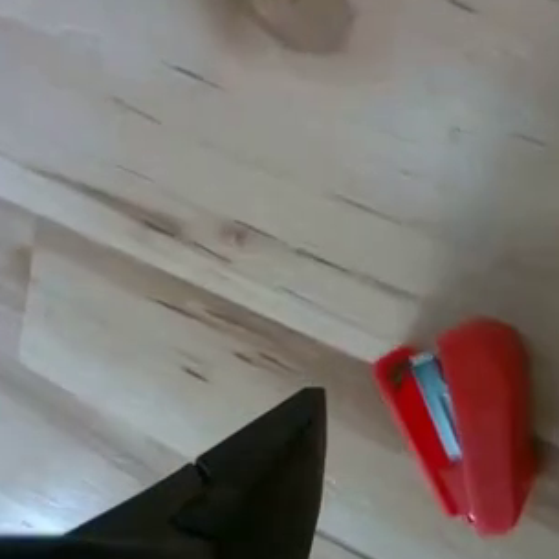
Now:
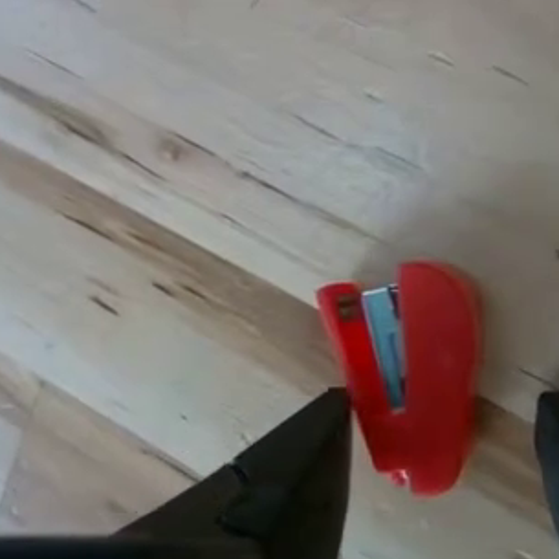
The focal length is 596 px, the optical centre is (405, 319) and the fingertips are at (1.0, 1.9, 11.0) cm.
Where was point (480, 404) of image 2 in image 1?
[537, 447]
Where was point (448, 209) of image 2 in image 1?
[487, 269]
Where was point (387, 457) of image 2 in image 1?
[455, 502]
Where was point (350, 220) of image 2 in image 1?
[399, 286]
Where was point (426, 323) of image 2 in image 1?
[473, 371]
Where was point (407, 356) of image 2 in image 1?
[455, 402]
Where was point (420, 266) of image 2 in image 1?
[466, 322]
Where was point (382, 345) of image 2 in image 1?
[437, 404]
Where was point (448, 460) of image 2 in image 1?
[508, 498]
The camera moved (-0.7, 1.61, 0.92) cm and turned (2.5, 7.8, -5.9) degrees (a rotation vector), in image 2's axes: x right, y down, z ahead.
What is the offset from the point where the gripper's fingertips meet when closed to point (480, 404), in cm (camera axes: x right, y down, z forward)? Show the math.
In image 1: (537, 447)
Lens distortion: small
With the camera's turn undone = (537, 447) rotated by (-2.5, -7.8, 5.9) degrees = (440, 480)
Disparity in y = 480 - 404 = 76 px
Pixels from centre = 480 - 319 = 161 px
Depth = (focal length · move down - pixels from centre · move ahead) / disparity = (596 · 1.61 - 161 · 0.92) / 76 = (959.56 - 148.12) / 76 = 811.44 / 76 = 10.7 cm
Right of the camera = (x - centre x) · depth / focal length = (480 - 405) · 10.7 / 596 = 1.3 cm
Down from the camera = (y - centre y) · depth / focal length = (404 - 319) · 10.7 / 596 = 1.5 cm
Offset = (right, down, depth) - fingertips = (1.3, 1.5, 10.7) - (1.0, 1.9, 11.0) = (0.3, -0.4, -0.3) cm
Would the fingertips close on that exact spot? yes
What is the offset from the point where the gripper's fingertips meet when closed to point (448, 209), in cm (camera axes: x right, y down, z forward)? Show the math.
In image 1: (487, 269)
Lens distortion: small
With the camera's turn undone = (487, 269) rotated by (-2.5, -7.8, 5.9) degrees = (409, 300)
Disparity in y = 300 - 209 = 91 px
Pixels from centre = 300 - 319 = -19 px
Depth = (focal length · move down - pixels from centre · move ahead) / disparity = (596 · 1.61 - (-19) · 0.92) / 91 = (959.56 - (-17.48)) / 91 = 977.04 / 91 = 10.7 cm
Right of the camera = (x - centre x) · depth / focal length = (448 - 405) · 10.7 / 596 = 0.8 cm
Down from the camera = (y - centre y) · depth / focal length = (209 - 319) · 10.7 / 596 = -2.0 cm
Offset = (right, down, depth) - fingertips = (0.8, -2.0, 10.7) - (1.0, 1.9, 11.0) = (-0.2, -3.9, -0.3) cm
Would the fingertips close on that exact spot? no
